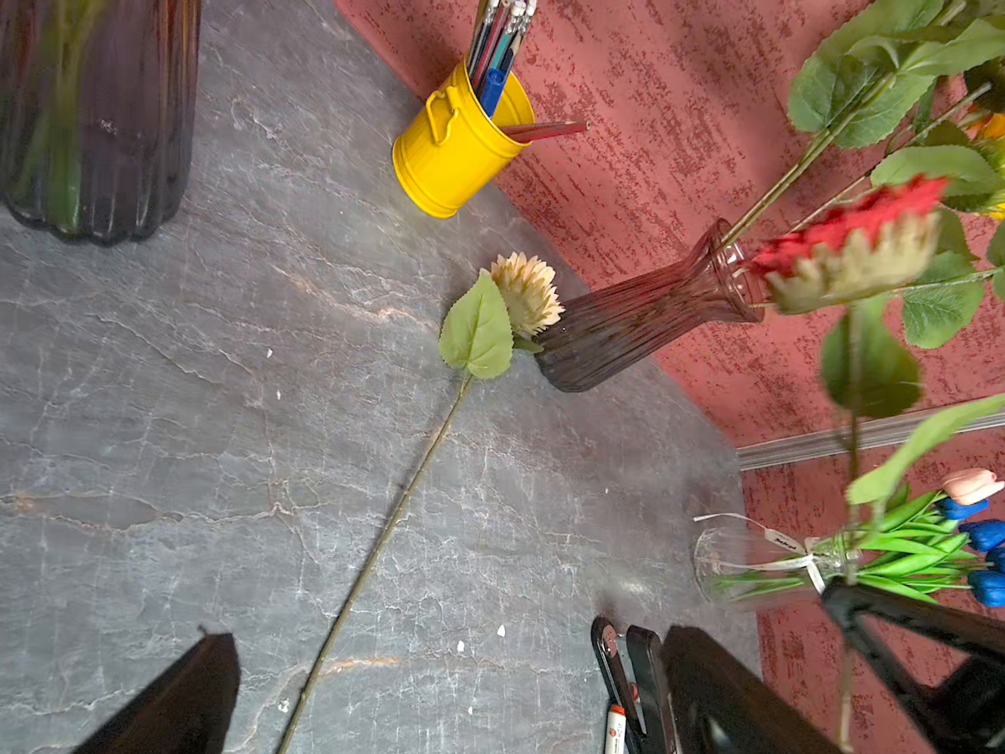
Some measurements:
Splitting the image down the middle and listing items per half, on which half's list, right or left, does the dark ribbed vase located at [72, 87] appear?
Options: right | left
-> left
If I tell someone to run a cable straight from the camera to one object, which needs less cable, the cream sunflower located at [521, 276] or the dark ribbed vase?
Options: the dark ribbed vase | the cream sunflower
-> the dark ribbed vase
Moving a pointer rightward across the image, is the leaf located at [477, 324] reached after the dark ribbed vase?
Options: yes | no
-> yes
